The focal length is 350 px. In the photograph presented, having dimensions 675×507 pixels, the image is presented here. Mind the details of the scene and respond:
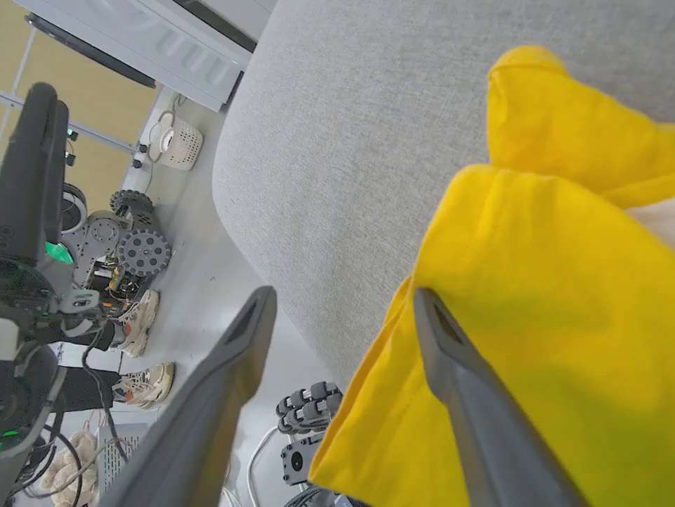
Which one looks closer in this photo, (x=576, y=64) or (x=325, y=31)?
(x=576, y=64)

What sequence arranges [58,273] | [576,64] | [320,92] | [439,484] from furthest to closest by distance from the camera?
[320,92] > [58,273] > [576,64] > [439,484]

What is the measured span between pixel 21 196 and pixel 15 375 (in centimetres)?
9.3

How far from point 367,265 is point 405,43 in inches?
4.87

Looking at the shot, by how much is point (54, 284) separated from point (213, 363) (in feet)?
0.543

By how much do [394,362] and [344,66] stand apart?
0.631 ft

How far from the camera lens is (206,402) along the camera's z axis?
0.222ft

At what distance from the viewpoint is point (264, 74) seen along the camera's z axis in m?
0.317

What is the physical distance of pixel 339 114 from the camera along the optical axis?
0.218m

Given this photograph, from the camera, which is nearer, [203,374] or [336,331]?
[203,374]

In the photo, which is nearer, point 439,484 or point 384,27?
point 439,484

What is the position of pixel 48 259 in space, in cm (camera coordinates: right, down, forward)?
(-14.9, 0.3, 17.9)

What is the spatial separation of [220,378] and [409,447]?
65 millimetres

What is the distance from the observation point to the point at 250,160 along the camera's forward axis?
30.4 centimetres

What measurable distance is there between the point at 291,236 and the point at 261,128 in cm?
11.5

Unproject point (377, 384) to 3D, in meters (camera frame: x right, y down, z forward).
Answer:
(0.013, 0.041, 0.108)

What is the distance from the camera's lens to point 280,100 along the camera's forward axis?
28.1 cm

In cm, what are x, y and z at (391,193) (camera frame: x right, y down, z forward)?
(2.8, -3.1, 17.8)

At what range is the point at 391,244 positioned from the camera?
17.6 centimetres

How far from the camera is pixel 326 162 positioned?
221mm

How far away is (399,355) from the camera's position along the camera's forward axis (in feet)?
0.356

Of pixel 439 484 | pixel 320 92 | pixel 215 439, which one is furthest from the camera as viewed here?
pixel 320 92

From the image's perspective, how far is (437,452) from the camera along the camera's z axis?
102 millimetres
